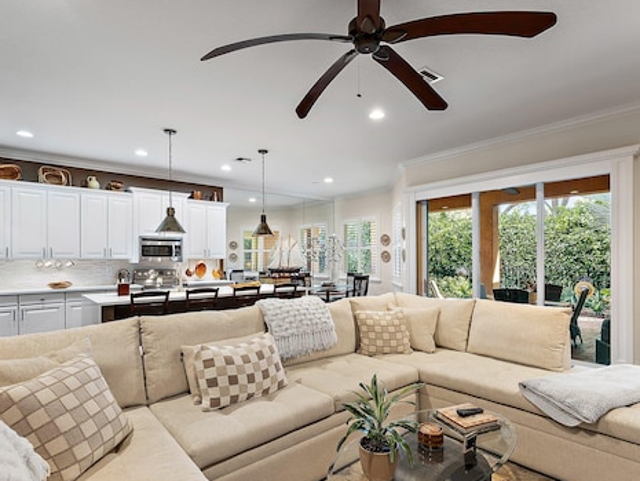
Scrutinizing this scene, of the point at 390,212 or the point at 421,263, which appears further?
the point at 390,212

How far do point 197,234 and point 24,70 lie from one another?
3974 mm

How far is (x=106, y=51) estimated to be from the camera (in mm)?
2789

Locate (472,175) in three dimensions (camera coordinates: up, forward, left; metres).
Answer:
(0.85, 5.11, -2.02)

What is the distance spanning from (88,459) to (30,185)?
16.7ft

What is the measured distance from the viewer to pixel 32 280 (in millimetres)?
5499

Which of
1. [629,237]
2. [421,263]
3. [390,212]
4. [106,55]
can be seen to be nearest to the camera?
[106,55]

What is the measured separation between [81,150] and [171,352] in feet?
14.1

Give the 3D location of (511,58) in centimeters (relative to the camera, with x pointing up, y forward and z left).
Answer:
(134, 290, -142)

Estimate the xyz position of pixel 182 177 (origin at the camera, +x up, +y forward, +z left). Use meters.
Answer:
(1.11, 6.90, 2.44)

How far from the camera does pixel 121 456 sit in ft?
5.23

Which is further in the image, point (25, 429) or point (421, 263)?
point (421, 263)

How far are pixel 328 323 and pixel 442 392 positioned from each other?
976mm

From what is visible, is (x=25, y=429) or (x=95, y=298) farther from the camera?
(x=95, y=298)

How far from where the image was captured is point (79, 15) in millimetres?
2387

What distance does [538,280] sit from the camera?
4.54 m

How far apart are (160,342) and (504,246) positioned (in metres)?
4.27

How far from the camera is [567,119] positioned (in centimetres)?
417

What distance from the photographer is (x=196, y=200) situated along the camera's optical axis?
6.87 meters

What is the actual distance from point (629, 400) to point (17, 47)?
4445mm

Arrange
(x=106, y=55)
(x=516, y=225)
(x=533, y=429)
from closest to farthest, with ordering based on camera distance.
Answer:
(x=533, y=429) → (x=106, y=55) → (x=516, y=225)

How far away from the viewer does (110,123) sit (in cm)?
423

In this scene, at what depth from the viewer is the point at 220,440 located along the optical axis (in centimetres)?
177
